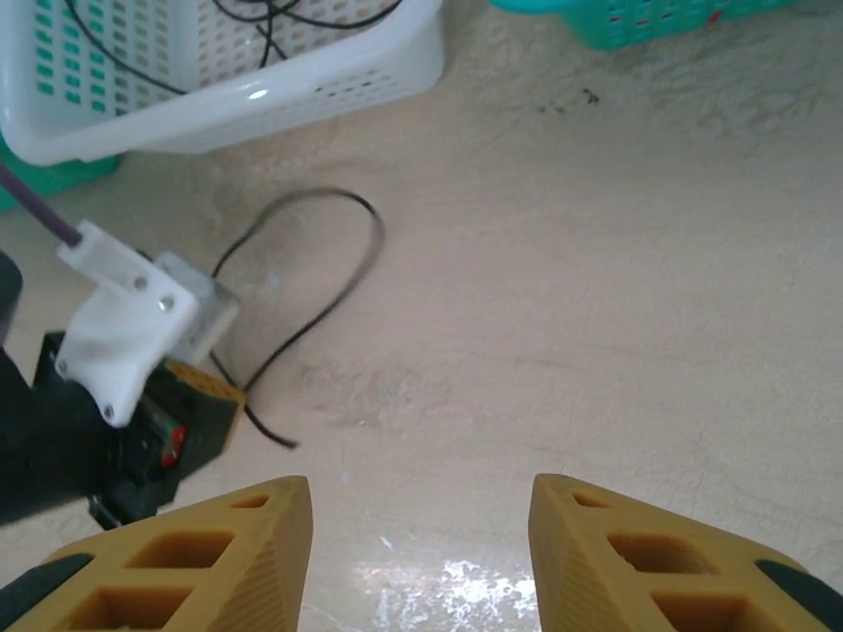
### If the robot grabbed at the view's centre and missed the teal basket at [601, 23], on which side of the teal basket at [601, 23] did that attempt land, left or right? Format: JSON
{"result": "left"}

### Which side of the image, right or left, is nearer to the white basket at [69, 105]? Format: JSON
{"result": "left"}

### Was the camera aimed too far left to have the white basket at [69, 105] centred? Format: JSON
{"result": "no"}

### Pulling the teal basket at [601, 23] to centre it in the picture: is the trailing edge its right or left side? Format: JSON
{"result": "right"}

